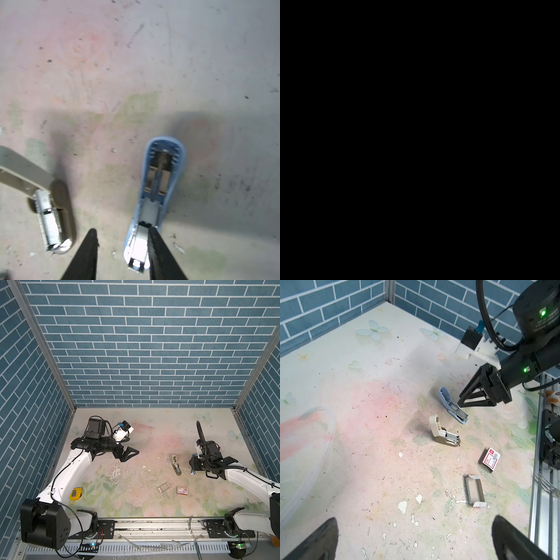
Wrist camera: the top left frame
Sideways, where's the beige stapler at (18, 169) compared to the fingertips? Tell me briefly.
Close to 2.9 in left.
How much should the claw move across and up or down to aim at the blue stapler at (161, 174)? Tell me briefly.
1.3 in right and 0.5 in up.
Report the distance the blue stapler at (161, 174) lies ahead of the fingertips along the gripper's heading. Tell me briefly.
About 1.6 in, forward only.
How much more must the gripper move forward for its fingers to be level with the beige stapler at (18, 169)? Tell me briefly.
1.5 in more.
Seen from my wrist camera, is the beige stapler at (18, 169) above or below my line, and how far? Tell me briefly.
Offset is 0.8 in up.
